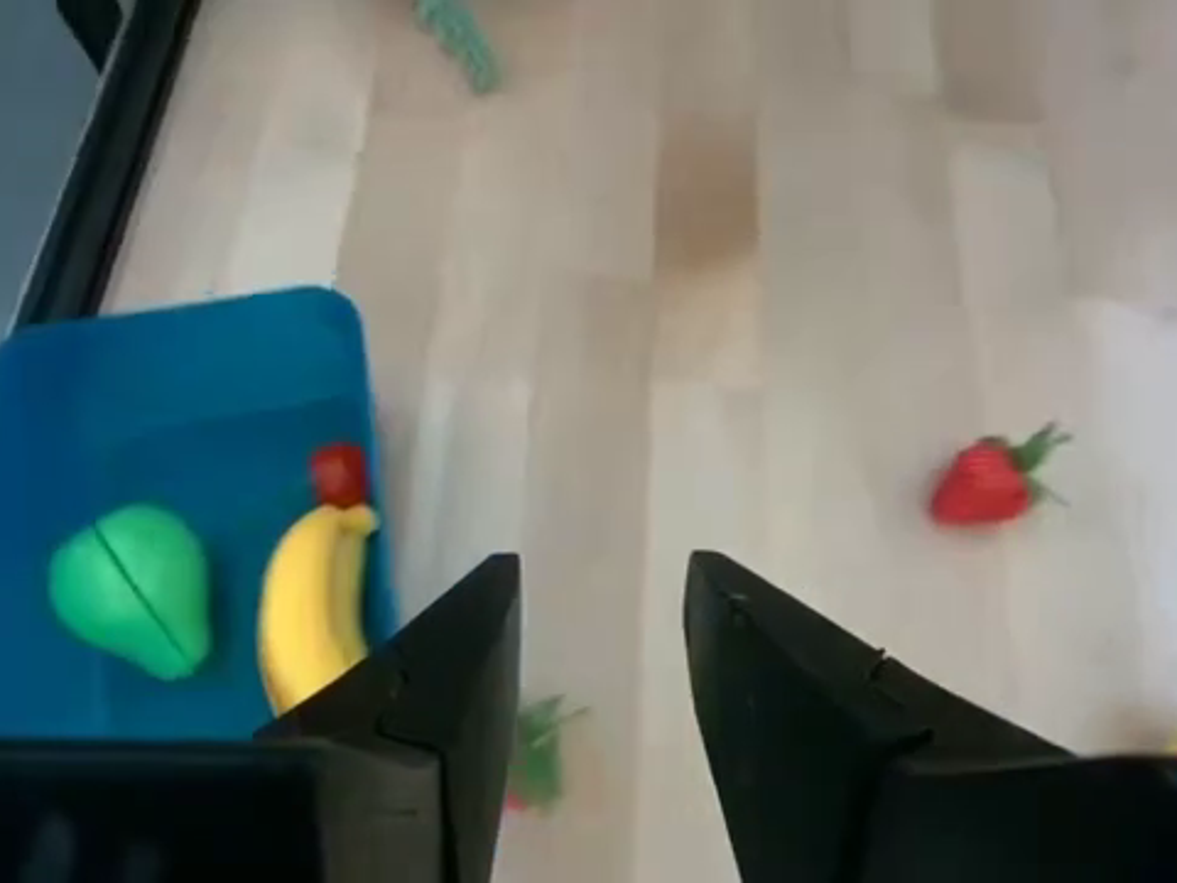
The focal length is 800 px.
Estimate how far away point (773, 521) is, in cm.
31.2
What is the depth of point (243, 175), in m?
0.37
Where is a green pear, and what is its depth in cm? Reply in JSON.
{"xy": [126, 572], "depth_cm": 25.1}
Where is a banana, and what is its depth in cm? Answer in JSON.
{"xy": [312, 646], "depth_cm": 25.5}
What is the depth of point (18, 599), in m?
0.24
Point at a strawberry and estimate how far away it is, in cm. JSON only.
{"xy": [986, 491], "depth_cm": 29.5}
